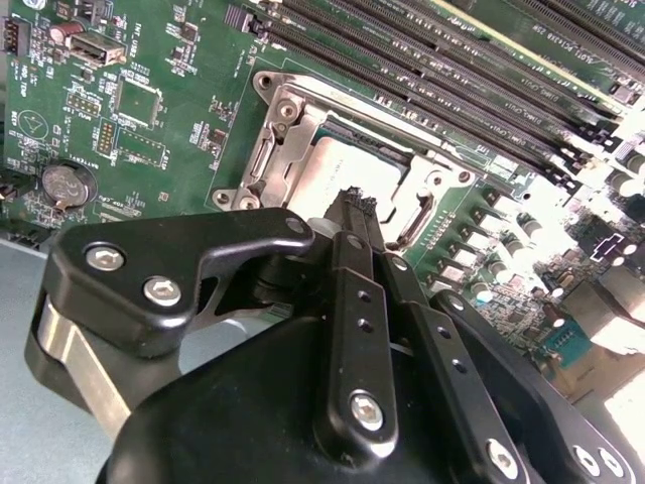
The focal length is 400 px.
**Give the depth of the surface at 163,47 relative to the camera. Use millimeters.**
152 millimeters

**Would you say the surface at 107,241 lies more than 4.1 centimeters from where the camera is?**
yes

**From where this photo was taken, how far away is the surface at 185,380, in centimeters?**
6.3 centimeters

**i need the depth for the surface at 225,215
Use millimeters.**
103 millimeters

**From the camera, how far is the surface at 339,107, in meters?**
0.155 meters

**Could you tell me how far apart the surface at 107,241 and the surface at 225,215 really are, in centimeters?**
3.3 centimeters

